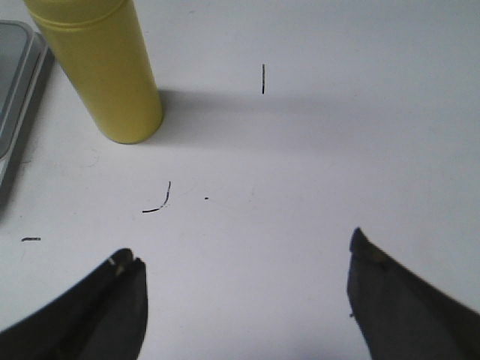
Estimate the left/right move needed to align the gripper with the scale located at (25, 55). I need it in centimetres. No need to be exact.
Left: 20 centimetres.
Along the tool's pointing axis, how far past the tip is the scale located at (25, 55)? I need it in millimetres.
258 millimetres.
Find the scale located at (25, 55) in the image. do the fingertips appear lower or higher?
Lower.
